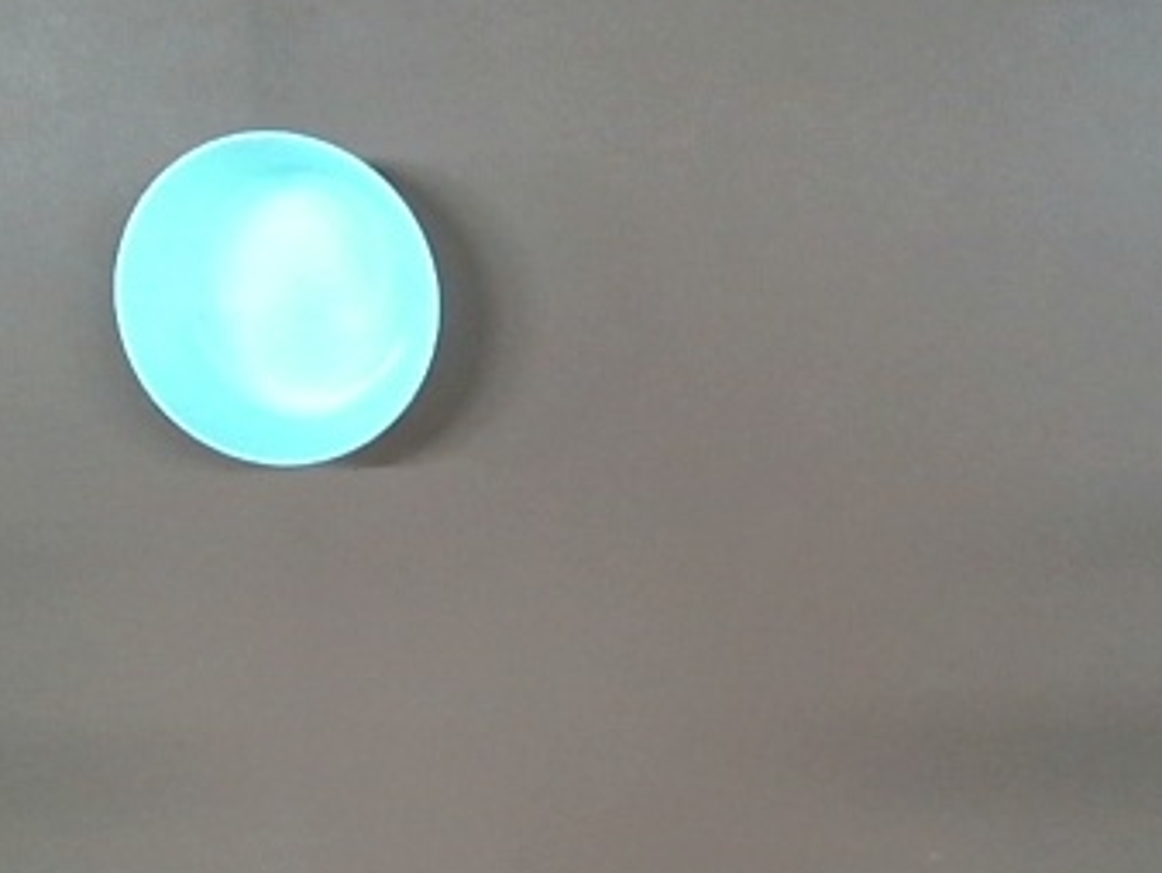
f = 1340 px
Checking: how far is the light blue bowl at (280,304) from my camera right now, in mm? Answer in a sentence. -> The light blue bowl at (280,304) is at a depth of 526 millimetres.
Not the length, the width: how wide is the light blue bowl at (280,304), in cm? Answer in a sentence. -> From the image, the width of the light blue bowl at (280,304) is estimated at 12.0 centimetres.
